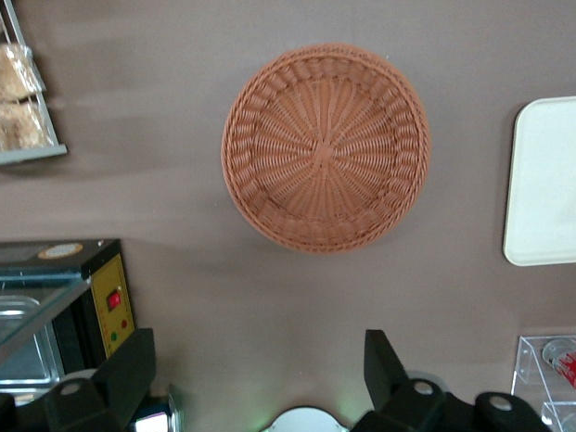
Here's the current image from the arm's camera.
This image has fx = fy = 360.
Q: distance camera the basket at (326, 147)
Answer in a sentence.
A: In camera coordinates, the basket at (326, 147) has a depth of 544 millimetres.
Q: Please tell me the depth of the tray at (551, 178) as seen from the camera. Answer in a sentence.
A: The estimated depth of the tray at (551, 178) from the camera is 562 millimetres.
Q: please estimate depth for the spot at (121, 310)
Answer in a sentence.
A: The spot at (121, 310) lies at roughly 596 millimetres from the camera.
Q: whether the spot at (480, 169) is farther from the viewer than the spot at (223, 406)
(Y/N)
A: N
